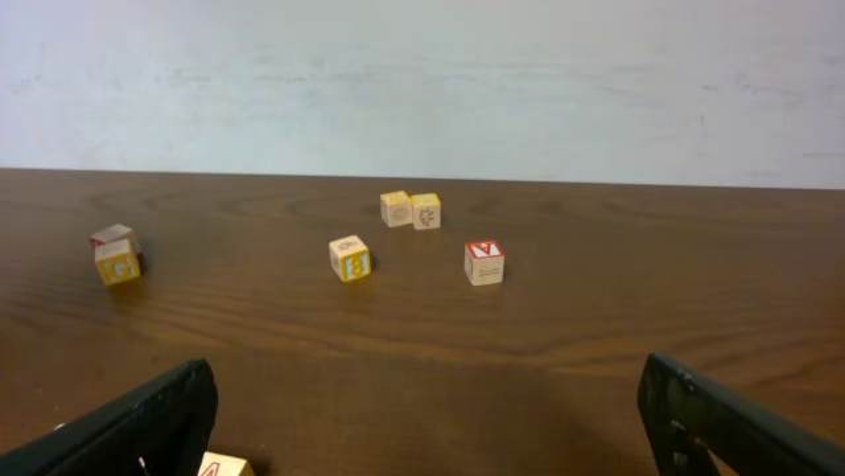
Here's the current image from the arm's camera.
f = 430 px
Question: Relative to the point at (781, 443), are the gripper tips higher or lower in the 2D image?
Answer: Higher.

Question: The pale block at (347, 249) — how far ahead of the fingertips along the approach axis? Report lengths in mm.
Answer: 285

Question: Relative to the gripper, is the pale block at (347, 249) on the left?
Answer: Yes.

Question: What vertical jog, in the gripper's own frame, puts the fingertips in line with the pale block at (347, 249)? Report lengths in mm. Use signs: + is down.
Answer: 105

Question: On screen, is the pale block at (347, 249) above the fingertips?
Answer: Yes.

